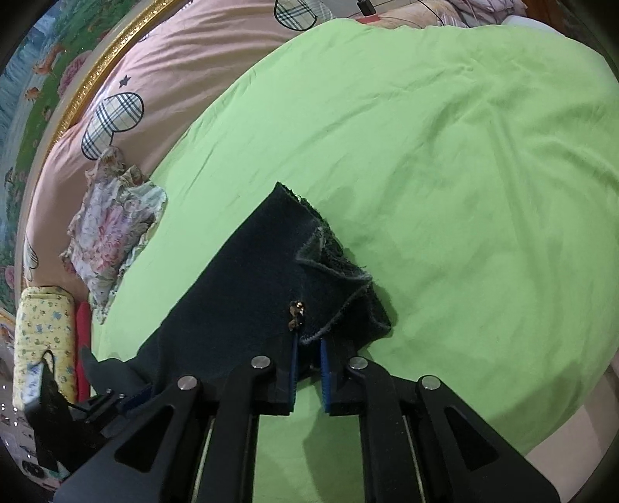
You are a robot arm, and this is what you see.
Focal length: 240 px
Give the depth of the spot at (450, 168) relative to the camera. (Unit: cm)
13
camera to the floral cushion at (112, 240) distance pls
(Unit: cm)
44
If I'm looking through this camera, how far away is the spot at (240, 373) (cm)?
7
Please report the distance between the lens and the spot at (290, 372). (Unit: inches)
3
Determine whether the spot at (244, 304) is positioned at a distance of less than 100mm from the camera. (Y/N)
N
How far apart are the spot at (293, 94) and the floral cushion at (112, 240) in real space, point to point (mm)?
523
